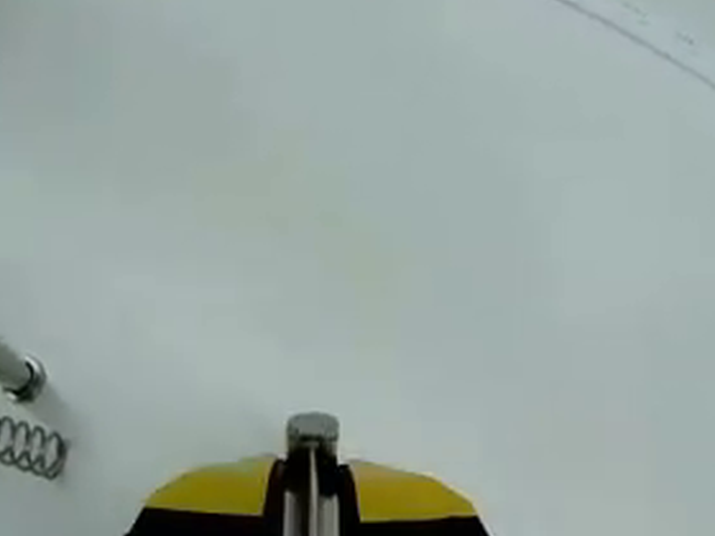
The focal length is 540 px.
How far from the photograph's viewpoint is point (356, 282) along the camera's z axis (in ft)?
0.62

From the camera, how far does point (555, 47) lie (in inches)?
10.75

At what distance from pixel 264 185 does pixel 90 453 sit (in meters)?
0.12

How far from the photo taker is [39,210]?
0.19m

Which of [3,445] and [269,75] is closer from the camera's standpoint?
[3,445]

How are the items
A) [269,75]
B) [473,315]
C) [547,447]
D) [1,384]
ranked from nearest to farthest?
[1,384] < [547,447] < [473,315] < [269,75]

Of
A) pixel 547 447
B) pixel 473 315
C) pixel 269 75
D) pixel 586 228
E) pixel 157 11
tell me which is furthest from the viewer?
pixel 157 11

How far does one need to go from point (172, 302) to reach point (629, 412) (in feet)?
0.55

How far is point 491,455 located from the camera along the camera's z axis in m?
0.16

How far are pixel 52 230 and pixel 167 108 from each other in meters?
0.08

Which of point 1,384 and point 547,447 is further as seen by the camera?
point 547,447

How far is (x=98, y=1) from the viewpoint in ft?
0.85

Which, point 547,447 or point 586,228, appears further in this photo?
point 586,228

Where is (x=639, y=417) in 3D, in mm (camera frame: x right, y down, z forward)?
(103, 55, 173)

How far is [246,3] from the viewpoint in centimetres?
26.5

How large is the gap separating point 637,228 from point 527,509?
12.9 cm

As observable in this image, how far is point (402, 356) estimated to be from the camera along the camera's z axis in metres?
0.18

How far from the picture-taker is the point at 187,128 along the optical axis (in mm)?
216

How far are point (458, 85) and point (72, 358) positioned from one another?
0.20 metres

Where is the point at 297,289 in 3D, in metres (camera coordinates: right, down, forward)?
(-0.020, 0.008, 0.185)

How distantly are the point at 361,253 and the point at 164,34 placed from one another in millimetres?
161

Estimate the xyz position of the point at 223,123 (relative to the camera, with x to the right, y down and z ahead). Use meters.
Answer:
(-0.057, -0.061, 0.220)

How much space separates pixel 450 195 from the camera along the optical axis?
212mm
